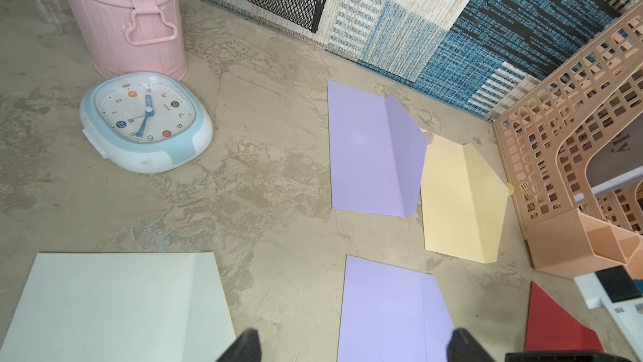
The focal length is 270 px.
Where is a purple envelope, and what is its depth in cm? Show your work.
Pixel: (377, 141)
Edges: (329, 144), (425, 155)
Size in pixels = √((425 - 329)² + (155 - 144)²) = 97 px
Physical size ≈ 14.7 cm
Distance from the camera = focal length · physical size / size in pixels = 270 · 14.7 / 97 = 40.9 cm
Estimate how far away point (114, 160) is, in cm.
24.4
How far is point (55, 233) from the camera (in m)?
0.221
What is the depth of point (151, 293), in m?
0.229
